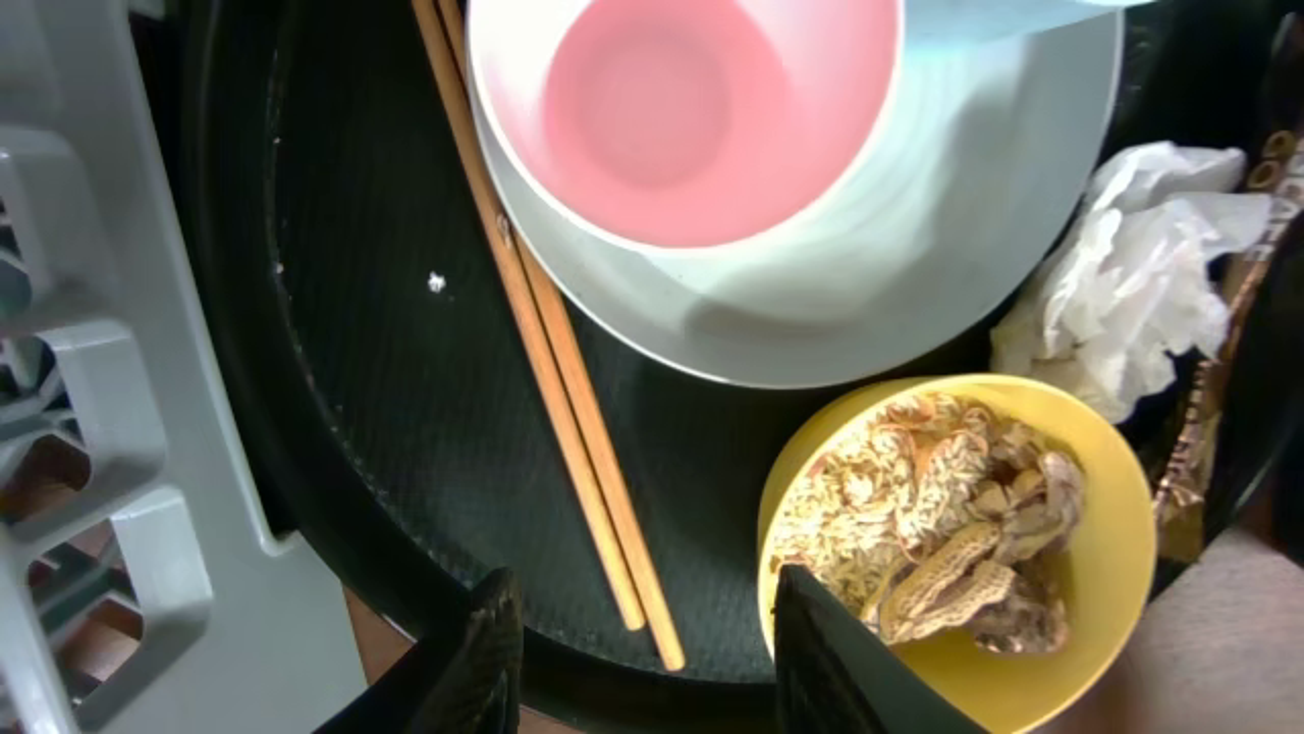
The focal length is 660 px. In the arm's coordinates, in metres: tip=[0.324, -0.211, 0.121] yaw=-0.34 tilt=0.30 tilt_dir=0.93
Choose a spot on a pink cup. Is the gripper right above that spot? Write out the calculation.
Pink cup: pixel (683, 102)
Spot straight below the gripper: (615, 406)
Offset right in the picture ≈ 0.020 m
Offset up in the picture ≈ 0.094 m
Picture right, in the arm's axes = (cos(yaw), sin(yaw)) = (cos(-0.34), sin(-0.34)) = (0.943, -0.333)
Picture up, in the arm's axes = (-sin(yaw), cos(yaw)) = (0.333, 0.943)
Move = offset right × picture right + offset up × picture up = 0.020 × (0.943, -0.333) + 0.094 × (0.333, 0.943) = (0.050, 0.082) m
Target = tip + move = (0.324, -0.211) + (0.050, 0.082) = (0.374, -0.129) m
Length of the move = √(0.050² + 0.082²) = 0.096 m
Lined up (within 0.02 m)? 0.096 ≥ 0.02, so no
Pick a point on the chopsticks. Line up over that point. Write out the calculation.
Chopsticks: pixel (547, 378)
Spot straight below the gripper: (615, 406)
Offset right in the picture ≈ -0.023 m
Offset up in the picture ≈ 0.010 m
Picture right, in the arm's axes = (cos(yaw), sin(yaw)) = (cos(-0.34), sin(-0.34)) = (0.943, -0.333)
Picture up, in the arm's axes = (-sin(yaw), cos(yaw)) = (0.333, 0.943)
Move = offset right × picture right + offset up × picture up = -0.023 × (0.943, -0.333) + 0.010 × (0.333, 0.943) = (-0.018, 0.017) m
Target = tip + move = (0.324, -0.211) + (-0.018, 0.017) = (0.306, -0.194) m
Length of the move = √((-0.018)² + 0.017²) = 0.025 m
Lined up before moving (within 0.02 m)? 0.025 ≥ 0.02, so no
